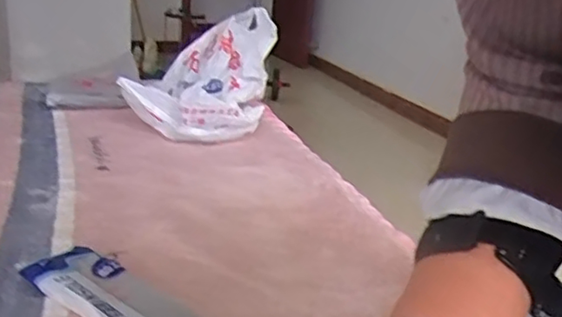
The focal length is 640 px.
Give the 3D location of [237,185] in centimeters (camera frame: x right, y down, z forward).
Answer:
(-8.2, 5.2, 121.5)

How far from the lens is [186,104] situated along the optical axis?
1483 mm

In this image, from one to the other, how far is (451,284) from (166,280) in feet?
1.869

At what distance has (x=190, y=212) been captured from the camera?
42.88 inches

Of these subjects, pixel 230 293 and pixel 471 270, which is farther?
pixel 230 293

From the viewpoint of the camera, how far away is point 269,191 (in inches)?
47.38

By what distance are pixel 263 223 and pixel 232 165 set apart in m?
0.302

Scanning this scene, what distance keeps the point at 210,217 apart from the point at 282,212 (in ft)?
0.410

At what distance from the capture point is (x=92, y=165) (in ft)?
4.346

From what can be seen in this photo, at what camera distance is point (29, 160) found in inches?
53.63

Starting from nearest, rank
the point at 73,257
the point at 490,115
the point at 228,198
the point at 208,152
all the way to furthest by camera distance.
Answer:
the point at 490,115 < the point at 73,257 < the point at 228,198 < the point at 208,152

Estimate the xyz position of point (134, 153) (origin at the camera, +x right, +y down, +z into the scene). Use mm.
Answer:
(-319, -10, 1384)

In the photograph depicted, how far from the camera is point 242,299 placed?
2.625ft

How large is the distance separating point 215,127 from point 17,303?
2.511ft

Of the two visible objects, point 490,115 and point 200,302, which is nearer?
point 490,115

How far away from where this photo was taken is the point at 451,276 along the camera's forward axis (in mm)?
317

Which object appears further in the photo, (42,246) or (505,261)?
(42,246)

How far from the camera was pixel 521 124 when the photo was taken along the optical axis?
0.348 m

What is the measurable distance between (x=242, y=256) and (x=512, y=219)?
2.065 feet

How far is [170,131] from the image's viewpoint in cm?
146.7

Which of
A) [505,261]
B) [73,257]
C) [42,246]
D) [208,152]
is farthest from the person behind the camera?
[208,152]

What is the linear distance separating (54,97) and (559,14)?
5.663 feet

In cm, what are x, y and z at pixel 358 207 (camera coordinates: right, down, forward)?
(13.9, 8.8, 115.0)
